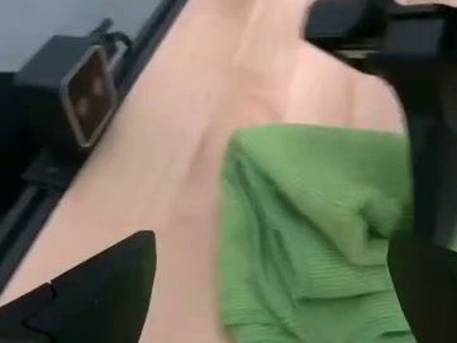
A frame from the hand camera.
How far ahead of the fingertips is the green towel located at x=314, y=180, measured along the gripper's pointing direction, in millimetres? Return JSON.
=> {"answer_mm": 70}
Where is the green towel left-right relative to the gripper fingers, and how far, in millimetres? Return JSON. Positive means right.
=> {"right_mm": 21}
